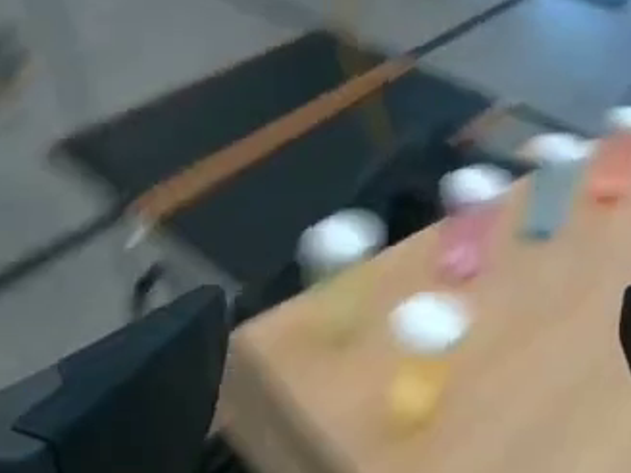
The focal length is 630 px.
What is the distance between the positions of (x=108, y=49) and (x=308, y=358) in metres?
2.632

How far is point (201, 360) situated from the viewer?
9.6 centimetres

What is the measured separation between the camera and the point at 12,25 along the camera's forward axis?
2.738 meters

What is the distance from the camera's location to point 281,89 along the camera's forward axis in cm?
245.2

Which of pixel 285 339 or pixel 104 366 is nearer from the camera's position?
pixel 104 366

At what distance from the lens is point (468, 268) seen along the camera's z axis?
34.0cm

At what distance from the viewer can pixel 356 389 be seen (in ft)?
0.939

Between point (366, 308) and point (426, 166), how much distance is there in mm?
910

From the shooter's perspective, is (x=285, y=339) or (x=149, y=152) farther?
(x=149, y=152)

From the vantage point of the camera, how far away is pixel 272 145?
7.082 ft

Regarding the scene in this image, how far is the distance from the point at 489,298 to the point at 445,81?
94.22 inches

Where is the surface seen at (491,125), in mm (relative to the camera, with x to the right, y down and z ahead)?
(678, -425, 2339)

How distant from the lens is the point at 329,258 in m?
0.268

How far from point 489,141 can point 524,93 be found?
17.58 inches

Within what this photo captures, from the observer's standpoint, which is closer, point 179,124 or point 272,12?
point 179,124

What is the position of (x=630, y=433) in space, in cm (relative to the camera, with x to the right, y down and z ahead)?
(14.2, 8.9, 27.4)

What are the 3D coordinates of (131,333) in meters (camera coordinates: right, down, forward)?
(-0.025, 0.013, 0.089)

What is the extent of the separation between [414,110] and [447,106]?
14.6cm

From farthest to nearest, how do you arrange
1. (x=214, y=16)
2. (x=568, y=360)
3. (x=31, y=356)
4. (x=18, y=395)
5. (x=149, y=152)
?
(x=214, y=16) → (x=149, y=152) → (x=31, y=356) → (x=568, y=360) → (x=18, y=395)

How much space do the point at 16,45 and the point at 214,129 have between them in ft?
3.444

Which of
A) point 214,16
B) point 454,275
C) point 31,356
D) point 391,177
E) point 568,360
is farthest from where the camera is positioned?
point 214,16

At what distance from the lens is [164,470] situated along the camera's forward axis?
0.281 ft

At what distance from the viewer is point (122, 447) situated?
75 mm
